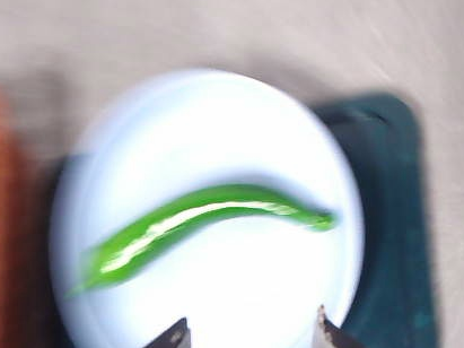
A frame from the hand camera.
Q: Is the gripper's aim off the plate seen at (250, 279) by no more than 4 centimeters?
[A] No
[B] Yes
A: [A] No
Q: 10 centimeters forward along the gripper axis — would that still leave it short of the pepper seen at (120, 257)?
[A] No
[B] Yes
A: [B] Yes
Q: Which direction and how far sideways to align the fingertips with the pepper seen at (120, 257)?
[A] 7.9 centimeters to the right
[B] 7.9 centimeters to the left
A: [B] 7.9 centimeters to the left
Q: How far in front of the end effector tip, along its axis, is the plate?
[A] 7.8 centimeters
[B] 3.9 centimeters
[C] 2.0 centimeters
[D] 15.6 centimeters
A: [D] 15.6 centimeters
